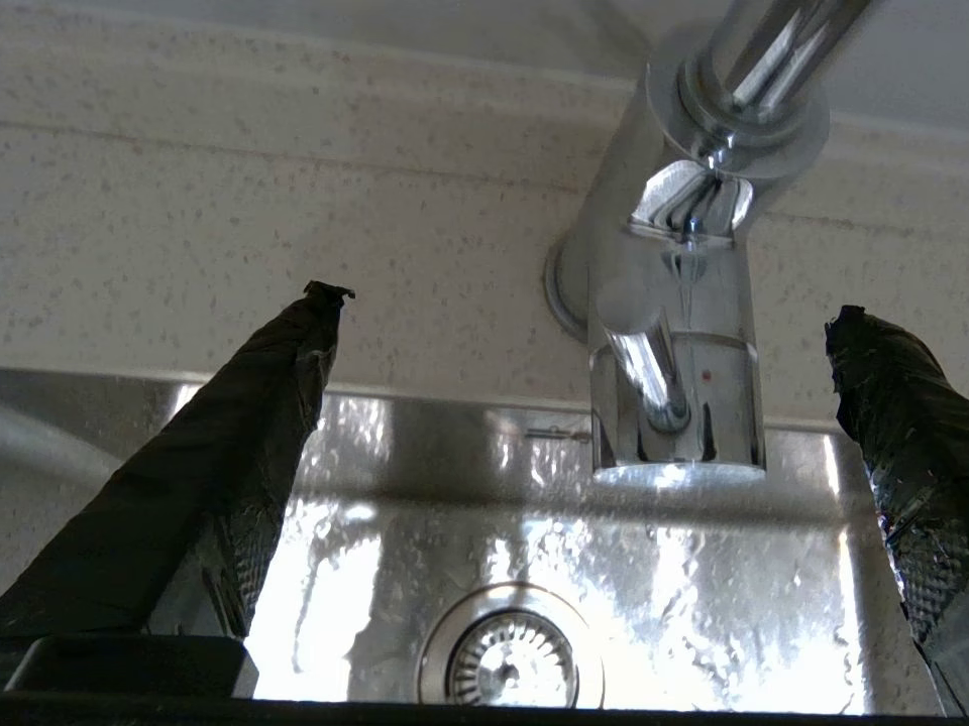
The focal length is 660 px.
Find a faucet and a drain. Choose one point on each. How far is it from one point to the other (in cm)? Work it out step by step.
Faucet: pixel (722, 132), depth: about 16.0 cm
Drain: pixel (511, 656), depth: about 40.4 cm
Offset in the image plane: about 24.0 cm
Depth offset = 40.4 - 16.0 = 24.4 cm
Total distance = sqrt(offset in the image plane^2 + depth offset^2) = sqrt(24.0^2 + 24.4^2) = 34.2 cm
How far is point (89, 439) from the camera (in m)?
0.292
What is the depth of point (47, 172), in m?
0.243
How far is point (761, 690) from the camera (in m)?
0.419
